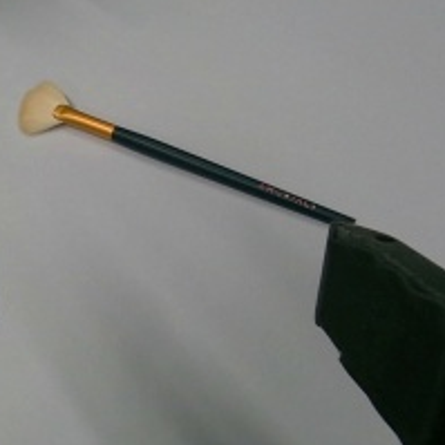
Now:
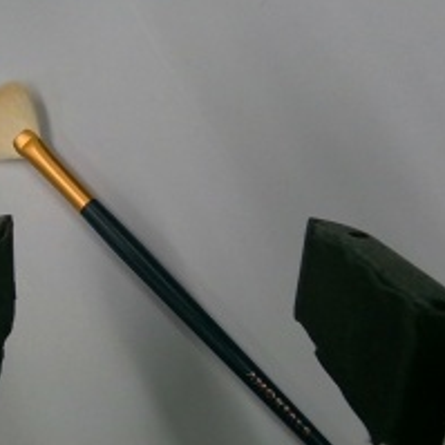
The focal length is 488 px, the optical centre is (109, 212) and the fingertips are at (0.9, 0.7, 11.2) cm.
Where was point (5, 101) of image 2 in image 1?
[41, 93]
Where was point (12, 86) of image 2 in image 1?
[45, 84]
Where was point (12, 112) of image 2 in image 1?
[47, 98]
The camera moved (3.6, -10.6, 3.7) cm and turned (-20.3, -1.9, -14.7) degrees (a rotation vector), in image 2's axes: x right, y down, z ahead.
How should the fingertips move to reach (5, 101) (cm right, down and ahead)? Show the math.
Same point in image 1: (41, 93)
Lens distortion: small
Corrected for the turn = (41, 93) rotated by (20.3, 1.9, 14.7) degrees = (110, -129)
Parallax in y = -129 - 101 = -230 px
Pixels from centre = -129 - 212 = -341 px
Depth = (focal length × move down - pixels from centre × move ahead) / parallax = (488 × (-10.6) - (-341) × 3.7) / (-230) = (-5172.8 - (-1261.7)) / (-230) = -3911.1 / (-230) = 17.0 cm
Right of the camera = (x - centre x) × depth / focal length = (5 - 109) × 17.0 / 488 = -3.6 cm
Down from the camera = (y - centre y) × depth / focal length = (101 - 212) × 17.0 / 488 = -3.9 cm
Offset = (right, down, depth) - fingertips = (-3.6, -3.9, 17.0) - (0.9, 0.7, 11.2) = (-4.5, -4.6, 5.8) cm
Between the fingers? no
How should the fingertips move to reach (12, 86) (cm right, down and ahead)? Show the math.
Same point in image 1: (45, 84)
Lens distortion: small
Corrected for the turn = (45, 84) rotated by (20.3, 1.9, 14.7) degrees = (117, -140)
Parallax in y = -140 - 86 = -226 px
Pixels from centre = -140 - 212 = -352 px
Depth = (focal length × move down - pixels from centre × move ahead) / parallax = (488 × (-10.6) - (-352) × 3.7) / (-226) = (-5172.8 - (-1302.4)) / (-226) = -3870.4 / (-226) = 17.1 cm
Right of the camera = (x - centre x) × depth / focal length = (12 - 109) × 17.1 / 488 = -3.4 cm
Down from the camera = (y - centre y) × depth / focal length = (86 - 212) × 17.1 / 488 = -4.4 cm
Offset = (right, down, depth) - fingertips = (-3.4, -4.4, 17.1) - (0.9, 0.7, 11.2) = (-4.3, -5.1, 5.9) cm
Between the fingers? no
